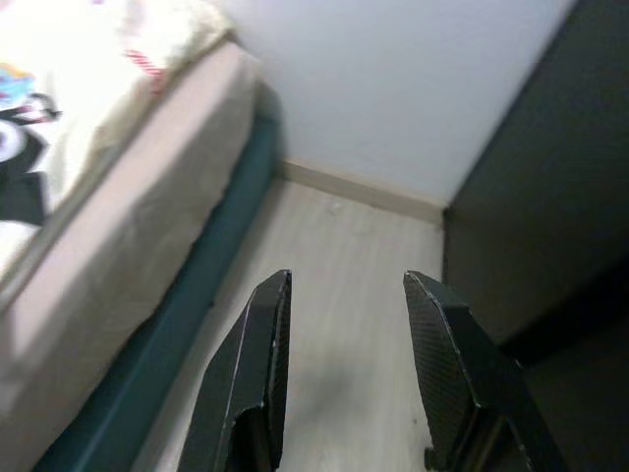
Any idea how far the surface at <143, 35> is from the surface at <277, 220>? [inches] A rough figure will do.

20

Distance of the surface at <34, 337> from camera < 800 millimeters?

Yes.

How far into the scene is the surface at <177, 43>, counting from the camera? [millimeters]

696

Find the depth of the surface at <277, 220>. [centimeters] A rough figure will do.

105

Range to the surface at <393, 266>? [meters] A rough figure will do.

1.02

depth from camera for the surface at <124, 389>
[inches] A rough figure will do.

24

